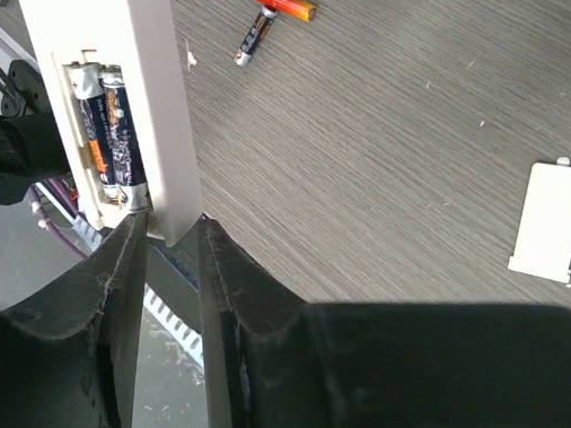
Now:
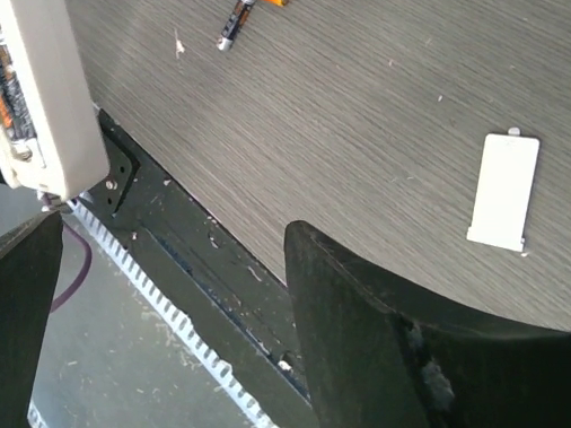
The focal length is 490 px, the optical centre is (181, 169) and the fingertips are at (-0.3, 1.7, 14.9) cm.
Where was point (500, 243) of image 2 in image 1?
[544, 274]
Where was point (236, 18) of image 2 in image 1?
[256, 32]
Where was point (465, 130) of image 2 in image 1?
[509, 157]
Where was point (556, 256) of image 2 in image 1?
out of view
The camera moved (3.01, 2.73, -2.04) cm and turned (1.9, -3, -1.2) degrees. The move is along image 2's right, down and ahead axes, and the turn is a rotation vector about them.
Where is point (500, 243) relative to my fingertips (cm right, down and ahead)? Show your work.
Same point in image 1: (544, 274)
Lens distortion: small
Without the rotation = (544, 274) rotated by (-1.9, 3, 1.2) degrees = (586, 304)
Parallax in x = 586 - 500 = 86 px
Pixels from centre = 586 - 181 = 405 px
Depth = (focal length · move right - pixels from centre · move ahead) / parallax = (490 · 3.01 - 405 · (-2.04)) / 86 = (1474.9 - (-826.2)) / 86 = 2301.1 / 86 = 26.8 cm
Right of the camera ≈ 17.7 cm
Down from the camera ≈ 4.1 cm
Offset = (right, down, depth) - fingertips = (17.7, 4.1, 26.8) - (-0.3, 1.7, 14.9) = (18.0, 2.4, 11.9) cm
Is that point where the fingertips would close? no
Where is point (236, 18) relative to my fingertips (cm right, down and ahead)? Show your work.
Same point in image 1: (256, 32)
Lens distortion: small
Without the rotation = (256, 32) rotated by (-1.9, 3, 1.2) degrees = (284, 50)
Parallax in x = 284 - 236 = 48 px
Pixels from centre = 284 - 181 = 103 px
Depth = (focal length · move right - pixels from centre · move ahead) / parallax = (490 · 3.01 - 103 · (-2.04)) / 48 = (1474.9 - (-210.12)) / 48 = 1685.02 / 48 = 35.1 cm
Right of the camera = (x - centre x) · depth / focal length = (236 - 181) · 35.1 / 490 = 3.9 cm
Down from the camera = (y - centre y) · depth / focal length = (18 - 169) · 35.1 / 490 = -10.8 cm
Offset = (right, down, depth) - fingertips = (3.9, -10.8, 35.1) - (-0.3, 1.7, 14.9) = (4.2, -12.5, 20.2) cm
Is that point where the fingertips would close? no
